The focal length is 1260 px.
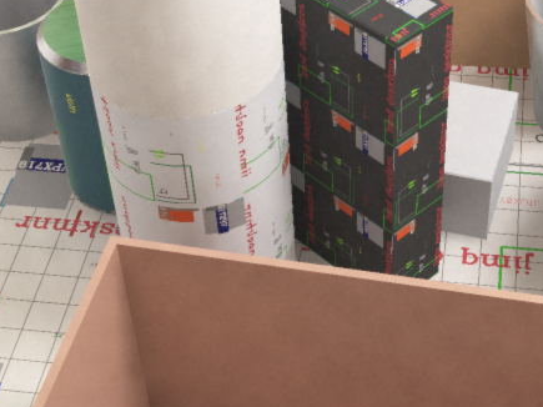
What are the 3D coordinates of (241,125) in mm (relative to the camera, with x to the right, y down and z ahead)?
(-13, -34, 553)

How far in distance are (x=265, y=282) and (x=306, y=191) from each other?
0.14 m

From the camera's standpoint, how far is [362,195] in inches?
24.48

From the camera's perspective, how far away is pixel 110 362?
55.1 centimetres

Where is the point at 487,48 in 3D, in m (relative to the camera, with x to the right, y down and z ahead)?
(0.135, -0.098, 0.788)

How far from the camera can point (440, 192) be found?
0.63m

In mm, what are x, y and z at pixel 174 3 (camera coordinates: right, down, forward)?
(-38, -79, 498)

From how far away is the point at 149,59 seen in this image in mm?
519

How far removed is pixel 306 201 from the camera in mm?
669

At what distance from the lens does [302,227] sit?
2.254 ft

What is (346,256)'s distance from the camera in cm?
66.6

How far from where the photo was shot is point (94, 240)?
0.71m

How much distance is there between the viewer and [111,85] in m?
0.54
